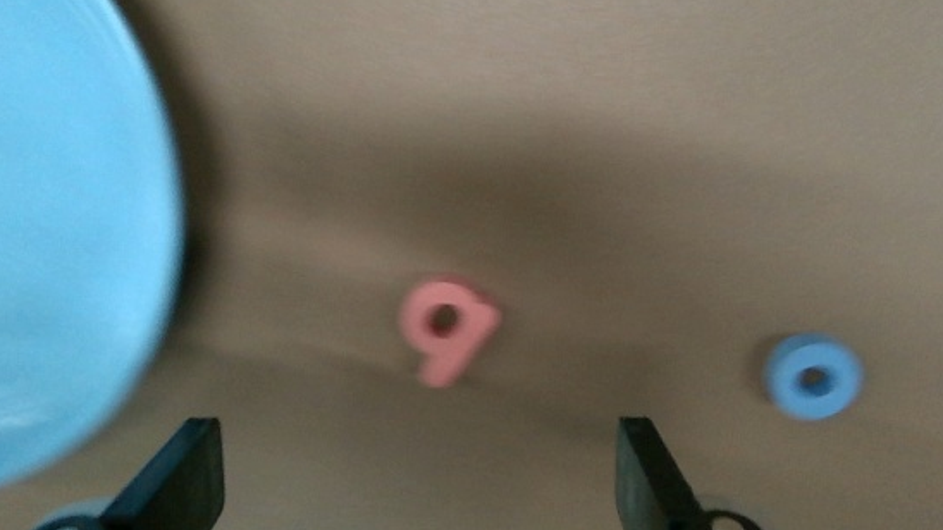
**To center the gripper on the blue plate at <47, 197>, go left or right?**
left

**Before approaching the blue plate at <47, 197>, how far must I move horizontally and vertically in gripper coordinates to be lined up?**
12cm left; 5cm up

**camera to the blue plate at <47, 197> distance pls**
20cm

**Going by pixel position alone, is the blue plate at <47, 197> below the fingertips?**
no

